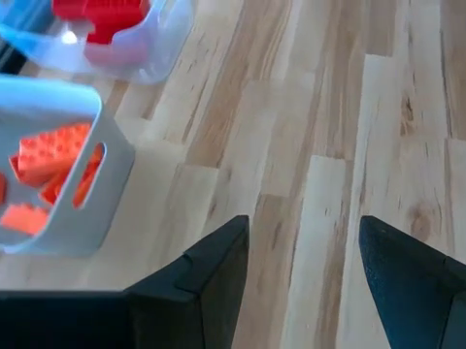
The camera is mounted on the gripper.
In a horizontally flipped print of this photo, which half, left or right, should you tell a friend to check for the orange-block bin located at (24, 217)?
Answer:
Right
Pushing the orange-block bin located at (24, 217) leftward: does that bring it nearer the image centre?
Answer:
No
